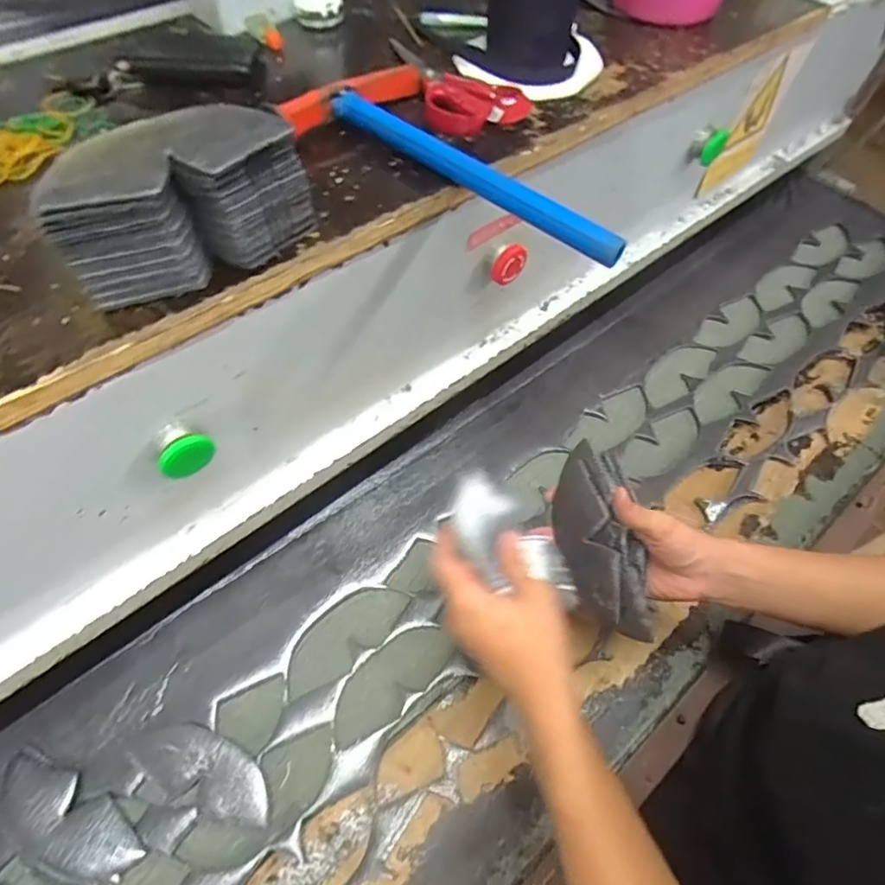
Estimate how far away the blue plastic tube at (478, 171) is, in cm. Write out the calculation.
Endpoints: (333, 97), (621, 256)
Actual span ≈ 23.7 cm
Span in pixels = sqrt((621 - 333)^2 + (256 - 97)^2) = 329 px
Focal length ≈ 550 px
Depth = focal length * actual span / span in pixels = 550 * 23.7 / 329 = 39.6 cm
